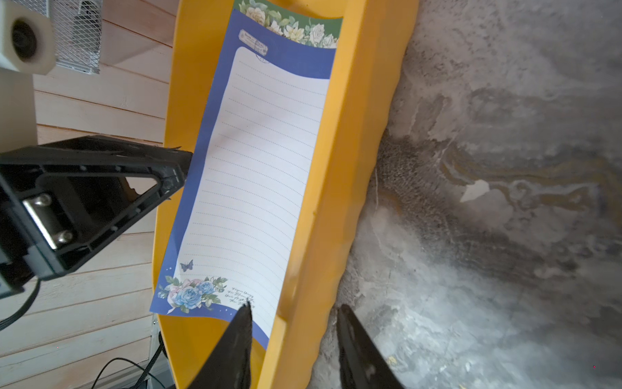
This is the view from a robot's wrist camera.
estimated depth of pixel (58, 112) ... 13.8 inches
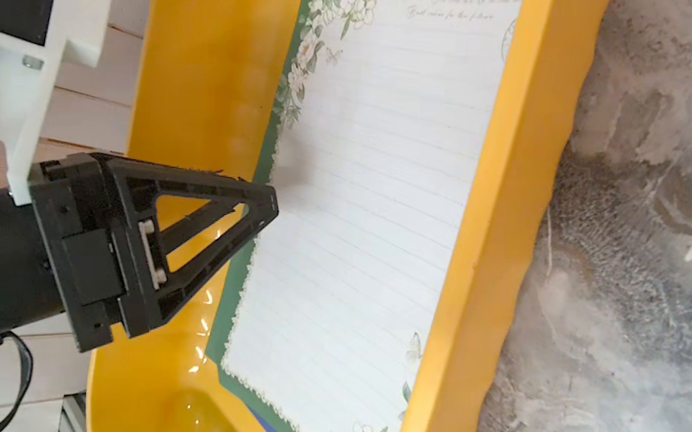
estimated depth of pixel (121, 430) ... 12.7 inches
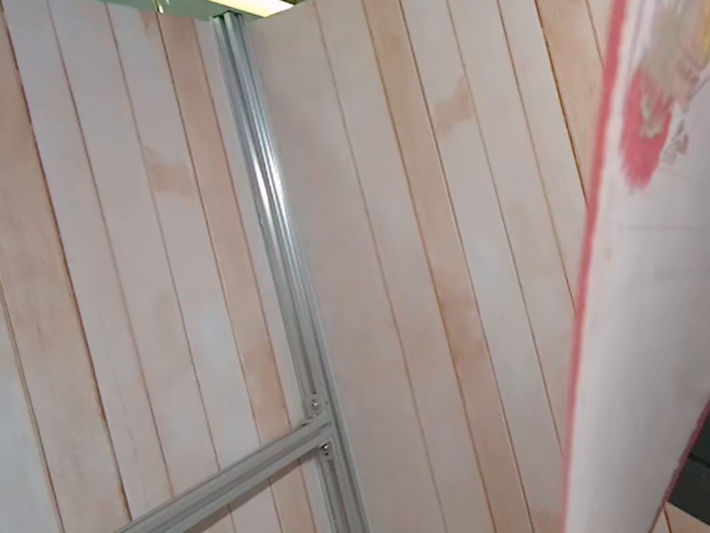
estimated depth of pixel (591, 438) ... 3.5 inches
